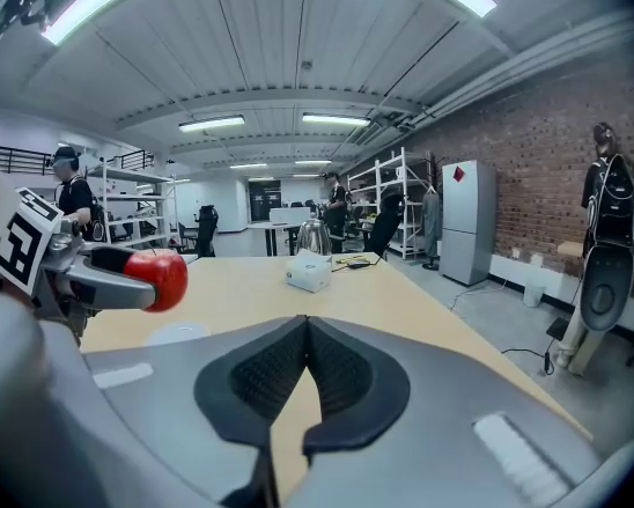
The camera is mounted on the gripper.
* **point-to-point distance the apple seen at (157, 278)–the surface at (157, 144):** 5.08m
* **farther from viewpoint the plate seen at (178, 333) vs the apple seen at (157, 278):** The plate
* **farther from viewpoint the surface at (186, 179) vs the surface at (411, 233):** The surface at (186, 179)
* **the surface at (157, 144) distance to camera:** 2.70m
* **distance from the surface at (411, 233) to the plate seen at (178, 333):** 3.55m
* **further back: the surface at (358, 295) or the surface at (427, 89):** The surface at (427, 89)
* **the surface at (333, 273) depth estimate:** 0.69m
